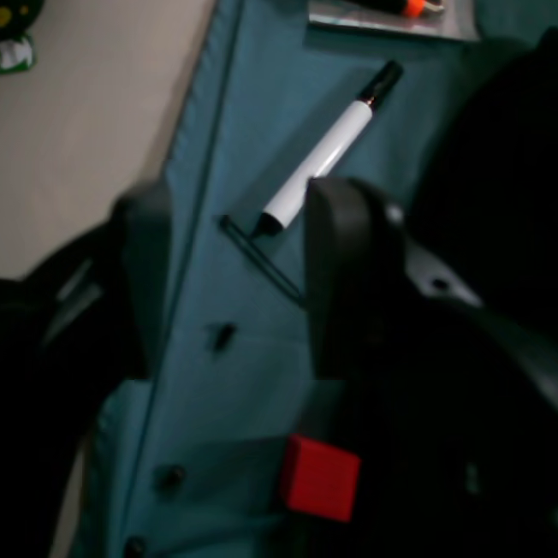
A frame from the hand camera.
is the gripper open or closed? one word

Open

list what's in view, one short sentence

I can see a marker, a red block, a thin dark stick-like item, a few small dark objects on the cloth, part of a silvery item with a black and orange object at the top, a dark patterned item in the top left corner, and the gripper fingers.

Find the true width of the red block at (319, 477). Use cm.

3.6

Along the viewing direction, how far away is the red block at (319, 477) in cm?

22.2

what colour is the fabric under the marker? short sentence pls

The fabric is teal.

